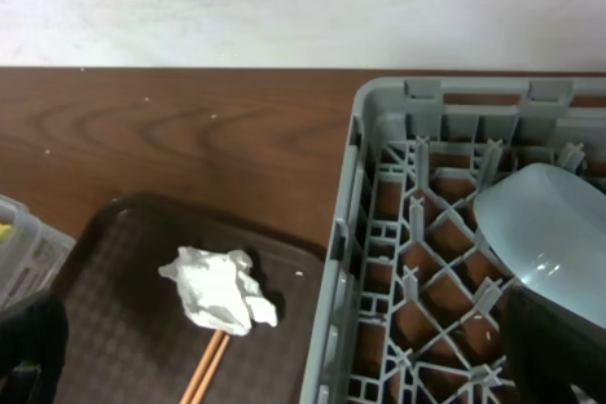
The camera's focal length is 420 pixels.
(1) what's the forward distance to the white tissue at (222, 297) from the fingertips along the gripper's pointing direction
Solution: 23.9 centimetres
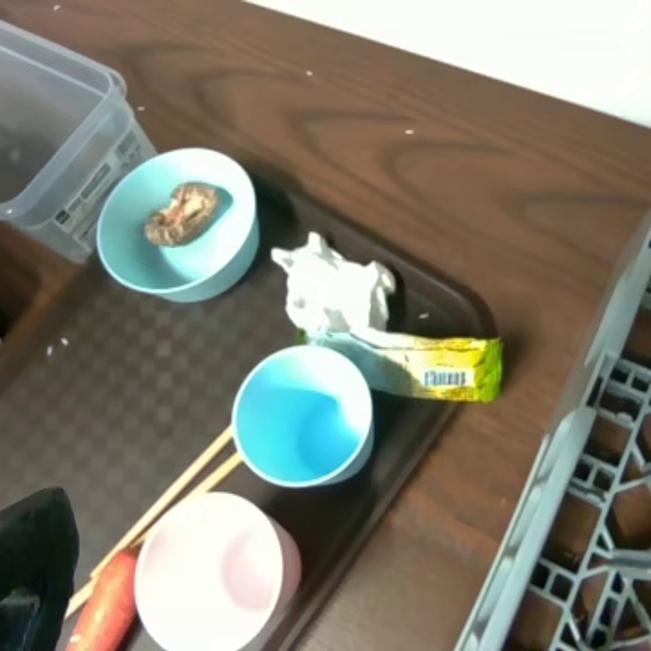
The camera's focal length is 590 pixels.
(2) what's the forward distance to the small light-blue bowl at (190, 272) from the fingertips along the gripper's pointing direction
Solution: 36.1 centimetres
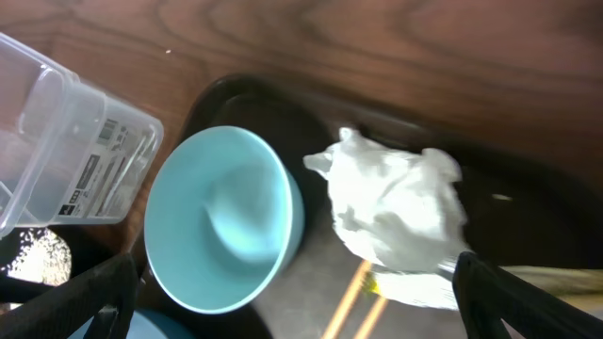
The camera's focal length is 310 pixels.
(3) what's the forward distance to the small light-blue bowl at (224, 213) from the fingertips along the gripper's pointing direction
Solution: 14.0 centimetres
